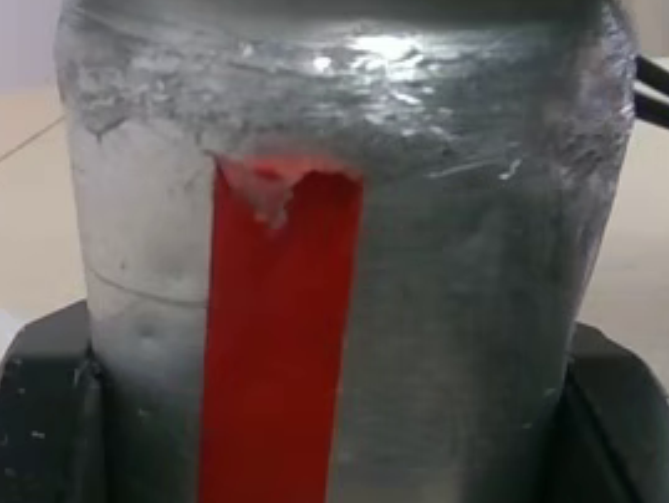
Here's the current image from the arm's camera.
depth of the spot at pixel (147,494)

Around 7.5 cm.

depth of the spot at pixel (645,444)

Around 7.3 cm.

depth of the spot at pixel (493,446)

Around 7.3 cm.

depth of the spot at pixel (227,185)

Around 6.3 cm.

